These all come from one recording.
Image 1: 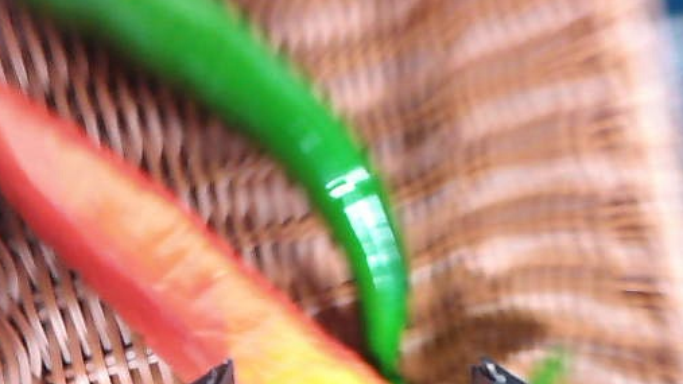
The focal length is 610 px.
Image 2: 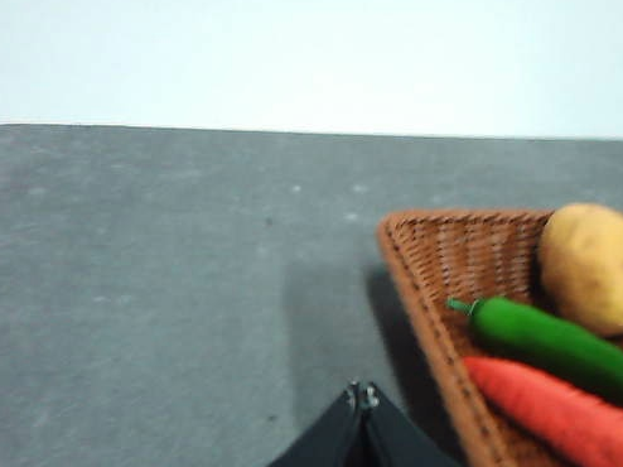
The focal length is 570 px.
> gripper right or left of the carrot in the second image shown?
Left.
